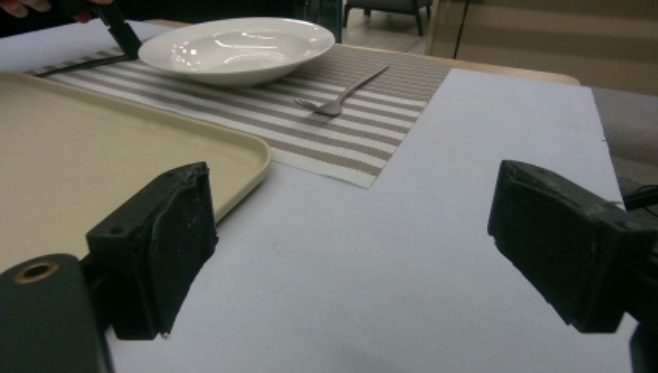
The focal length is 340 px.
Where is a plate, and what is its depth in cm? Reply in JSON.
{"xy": [238, 52], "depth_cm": 43.3}
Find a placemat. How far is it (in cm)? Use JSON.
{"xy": [342, 146], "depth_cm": 26.8}
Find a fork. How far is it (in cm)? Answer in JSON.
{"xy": [329, 109], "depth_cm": 31.6}
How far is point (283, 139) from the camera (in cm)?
27.8
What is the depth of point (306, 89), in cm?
35.9
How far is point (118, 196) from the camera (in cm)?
21.7
